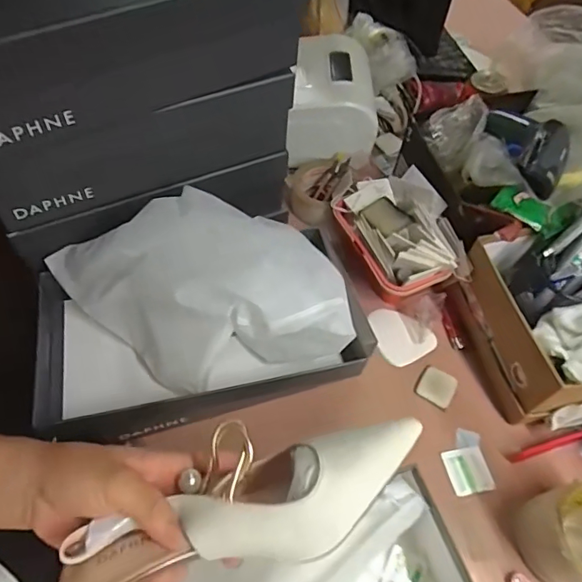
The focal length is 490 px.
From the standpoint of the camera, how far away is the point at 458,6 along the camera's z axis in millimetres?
1047

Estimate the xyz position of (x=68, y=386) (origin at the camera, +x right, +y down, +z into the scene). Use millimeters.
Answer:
(-241, 102, 522)

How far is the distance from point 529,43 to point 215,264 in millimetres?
717

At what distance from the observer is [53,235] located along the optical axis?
46.6 cm

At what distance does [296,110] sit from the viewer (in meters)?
0.646

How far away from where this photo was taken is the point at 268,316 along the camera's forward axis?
385mm

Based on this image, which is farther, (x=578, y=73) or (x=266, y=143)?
(x=578, y=73)

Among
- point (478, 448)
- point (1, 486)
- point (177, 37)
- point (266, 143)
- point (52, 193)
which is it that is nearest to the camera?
point (1, 486)

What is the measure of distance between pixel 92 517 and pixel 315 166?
56.2cm

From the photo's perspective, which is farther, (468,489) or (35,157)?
(468,489)

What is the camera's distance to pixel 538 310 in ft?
2.003

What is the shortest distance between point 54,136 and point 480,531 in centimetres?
54.3

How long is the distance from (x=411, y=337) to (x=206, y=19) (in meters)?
0.433

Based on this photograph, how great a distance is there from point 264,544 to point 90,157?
0.328 metres

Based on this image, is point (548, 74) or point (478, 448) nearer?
point (478, 448)

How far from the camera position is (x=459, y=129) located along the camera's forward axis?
621mm

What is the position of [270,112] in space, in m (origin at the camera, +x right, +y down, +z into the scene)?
(-0.020, -0.174, 0.465)

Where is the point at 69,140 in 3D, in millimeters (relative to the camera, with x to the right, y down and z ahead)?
(-183, -124, 382)

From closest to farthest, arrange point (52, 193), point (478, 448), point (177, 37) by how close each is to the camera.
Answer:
1. point (177, 37)
2. point (52, 193)
3. point (478, 448)

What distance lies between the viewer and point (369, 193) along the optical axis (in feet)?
2.197

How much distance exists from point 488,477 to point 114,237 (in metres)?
0.457

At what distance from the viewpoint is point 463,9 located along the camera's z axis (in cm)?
106.0

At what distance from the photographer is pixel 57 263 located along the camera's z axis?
0.476 meters
